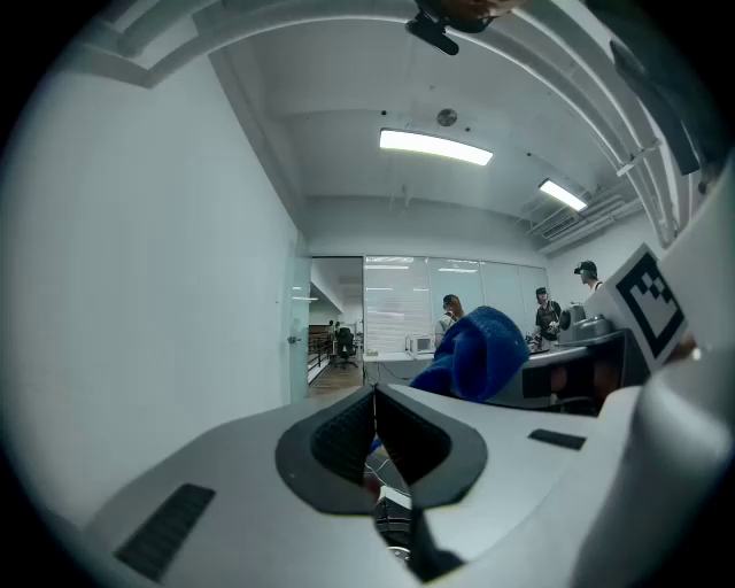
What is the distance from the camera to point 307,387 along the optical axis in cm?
239.7

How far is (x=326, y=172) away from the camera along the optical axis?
2.285 meters

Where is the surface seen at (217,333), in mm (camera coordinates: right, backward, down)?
(-957, -869, 227)

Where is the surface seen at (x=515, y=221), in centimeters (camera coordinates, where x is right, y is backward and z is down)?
(290.6, -273.2, -154.0)

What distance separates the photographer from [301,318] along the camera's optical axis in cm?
238.8

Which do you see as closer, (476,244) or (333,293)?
(476,244)

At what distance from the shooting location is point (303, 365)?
232.7 cm

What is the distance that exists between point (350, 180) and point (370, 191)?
1.232 ft

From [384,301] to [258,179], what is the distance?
86.78 inches

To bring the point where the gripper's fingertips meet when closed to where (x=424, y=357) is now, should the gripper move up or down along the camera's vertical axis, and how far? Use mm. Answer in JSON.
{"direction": "down", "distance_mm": 689}

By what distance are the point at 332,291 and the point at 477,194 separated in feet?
10.372

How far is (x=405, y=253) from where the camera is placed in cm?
271.5

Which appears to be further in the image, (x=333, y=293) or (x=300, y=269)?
(x=333, y=293)

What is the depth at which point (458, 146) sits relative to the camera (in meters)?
1.328

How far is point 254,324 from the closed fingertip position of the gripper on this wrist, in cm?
155.8

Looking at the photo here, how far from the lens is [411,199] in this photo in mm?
2743

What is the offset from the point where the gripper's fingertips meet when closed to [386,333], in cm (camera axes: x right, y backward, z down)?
(23.0, -245.7, 49.3)

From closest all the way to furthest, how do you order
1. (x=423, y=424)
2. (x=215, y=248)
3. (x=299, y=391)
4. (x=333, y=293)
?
(x=423, y=424), (x=215, y=248), (x=299, y=391), (x=333, y=293)

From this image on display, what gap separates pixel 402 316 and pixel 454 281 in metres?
1.039

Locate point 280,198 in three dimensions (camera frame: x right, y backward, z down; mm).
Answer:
(-1121, -1856, -1244)

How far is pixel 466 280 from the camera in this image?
2.675 metres

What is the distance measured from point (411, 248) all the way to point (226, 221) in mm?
2451

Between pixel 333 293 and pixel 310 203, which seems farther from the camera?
pixel 333 293

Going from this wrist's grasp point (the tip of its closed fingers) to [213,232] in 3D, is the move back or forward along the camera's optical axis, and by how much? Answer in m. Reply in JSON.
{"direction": "forward", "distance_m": 0.706}

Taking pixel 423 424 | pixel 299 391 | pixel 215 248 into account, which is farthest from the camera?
pixel 299 391

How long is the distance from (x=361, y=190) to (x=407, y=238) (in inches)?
44.25

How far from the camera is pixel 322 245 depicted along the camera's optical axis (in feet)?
8.946
